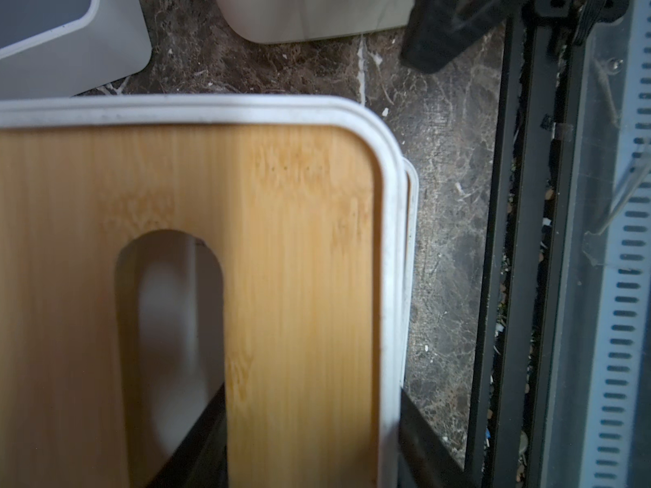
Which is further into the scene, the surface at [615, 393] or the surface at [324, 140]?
the surface at [615, 393]
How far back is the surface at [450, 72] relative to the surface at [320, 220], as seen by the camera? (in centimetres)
approximately 16.4 cm
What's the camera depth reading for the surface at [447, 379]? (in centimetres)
approximately 25.1 cm
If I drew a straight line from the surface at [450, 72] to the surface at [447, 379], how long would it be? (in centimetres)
approximately 24.7 cm
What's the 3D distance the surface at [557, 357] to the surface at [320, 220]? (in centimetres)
approximately 28.1 cm
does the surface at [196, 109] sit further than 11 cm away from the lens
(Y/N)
N
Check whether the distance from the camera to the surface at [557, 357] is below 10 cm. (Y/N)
N
